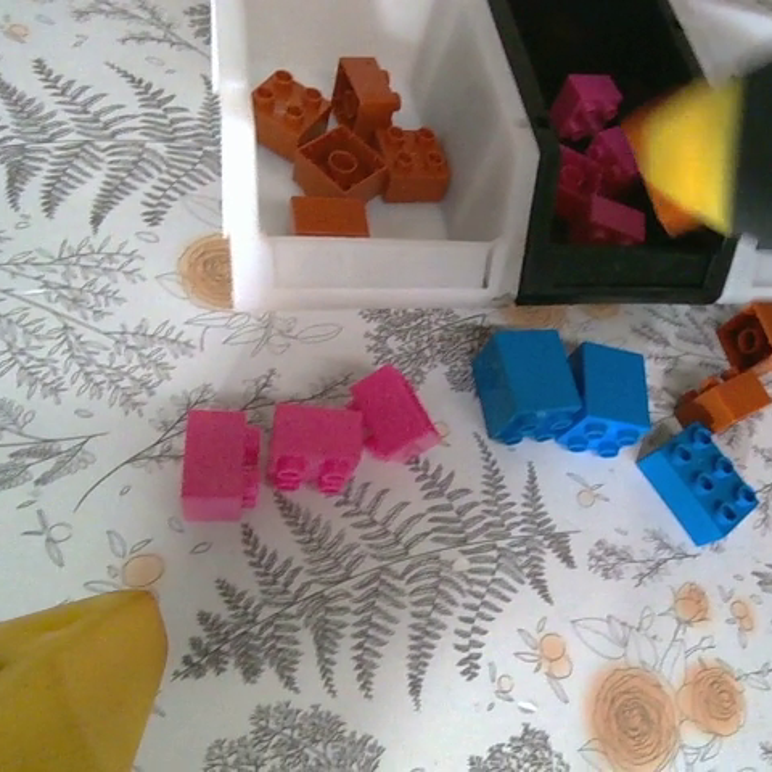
Prompt: Measured against the pink lego located at <401, 430>, does the black container located at <631, 41> sit left or right in the frame?
1: left
2: right
Response: 2

Prompt: Can you tell me whether the blue lego located at <690, 475> or the magenta brick located at <584, 108> is farther from the gripper's fingertips?
1: the magenta brick
2: the blue lego
Response: 1

Prompt: Image-space vertical direction needed to move the pink lego located at <401, 430> onto the black container located at <631, 41>: up or down?
1: up
2: down
Response: 1

Prompt: From the camera's point of view, does the pink lego located at <401, 430> need to move closer or farther to get to the magenta brick located at <584, 108>?
1: closer
2: farther
Response: 2

Prompt: How does the black container located at <631, 41> compare with the pink lego located at <401, 430> in distance from the camera? Select closer or farther.
1: closer
2: farther
Response: 2

